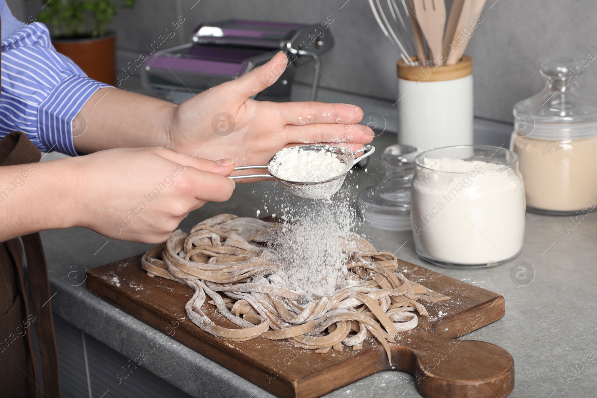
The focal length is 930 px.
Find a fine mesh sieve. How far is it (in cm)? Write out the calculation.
Location: (313, 185)
Endpoints: (228, 177), (374, 151)
Apparent size = sqrt((374 - 228)^2 + (177 - 151)^2) = 148 px
Physical size ≈ 12.7 cm
Depth = focal length * physical size / apparent size = 930 * 12.7 / 148 = 79.8 cm
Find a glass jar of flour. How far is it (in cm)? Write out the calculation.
Location: (468, 206)
Endpoints: (463, 145), (471, 266)
Apparent size = sqrt((471 - 463)^2 + (266 - 145)^2) = 121 px
Physical size ≈ 10.8 cm
Depth = focal length * physical size / apparent size = 930 * 10.8 / 121 = 83.0 cm
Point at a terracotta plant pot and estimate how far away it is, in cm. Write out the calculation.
Location: (92, 55)
Endpoints: (52, 38), (115, 67)
Apparent size = sqrt((115 - 52)^2 + (67 - 38)^2) = 69 px
Physical size ≈ 11.4 cm
Depth = focal length * physical size / apparent size = 930 * 11.4 / 69 = 153.7 cm
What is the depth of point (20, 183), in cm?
70.2
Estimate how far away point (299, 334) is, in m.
0.716
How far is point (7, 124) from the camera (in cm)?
88.4
